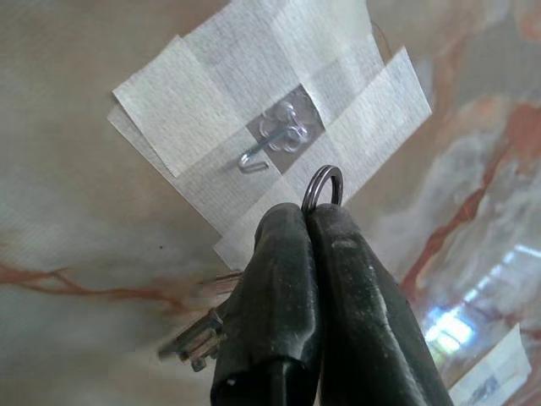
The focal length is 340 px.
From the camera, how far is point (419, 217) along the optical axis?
0.578 feet

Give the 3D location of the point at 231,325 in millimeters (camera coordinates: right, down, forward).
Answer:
(-6, 22, 60)

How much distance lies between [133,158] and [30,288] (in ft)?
0.180

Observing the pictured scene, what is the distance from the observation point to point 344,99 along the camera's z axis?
14.0 cm

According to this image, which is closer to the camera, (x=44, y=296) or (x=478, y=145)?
(x=44, y=296)

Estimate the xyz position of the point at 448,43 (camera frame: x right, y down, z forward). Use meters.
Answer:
(0.081, -0.070, 0.150)

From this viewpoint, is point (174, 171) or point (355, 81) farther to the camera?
point (355, 81)

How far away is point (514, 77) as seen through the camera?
0.562 ft

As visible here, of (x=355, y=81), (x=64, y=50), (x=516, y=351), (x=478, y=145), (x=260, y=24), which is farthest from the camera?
(x=516, y=351)

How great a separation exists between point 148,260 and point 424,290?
155mm

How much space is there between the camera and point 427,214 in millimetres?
178

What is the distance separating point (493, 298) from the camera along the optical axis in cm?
22.4

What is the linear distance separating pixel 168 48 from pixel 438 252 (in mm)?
171

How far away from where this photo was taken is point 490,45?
15.9 centimetres

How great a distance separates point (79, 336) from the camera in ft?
0.401

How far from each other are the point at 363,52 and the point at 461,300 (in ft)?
0.543

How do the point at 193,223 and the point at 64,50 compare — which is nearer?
the point at 64,50

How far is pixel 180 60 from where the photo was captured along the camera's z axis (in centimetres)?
11.0

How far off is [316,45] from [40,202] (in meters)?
0.109

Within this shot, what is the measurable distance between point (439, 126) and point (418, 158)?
0.059 feet

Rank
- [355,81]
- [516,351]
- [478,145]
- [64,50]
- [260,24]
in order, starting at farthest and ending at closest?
[516,351] → [478,145] → [355,81] → [260,24] → [64,50]

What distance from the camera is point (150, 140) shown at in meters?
0.113

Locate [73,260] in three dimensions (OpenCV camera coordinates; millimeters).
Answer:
(-66, 21, 114)
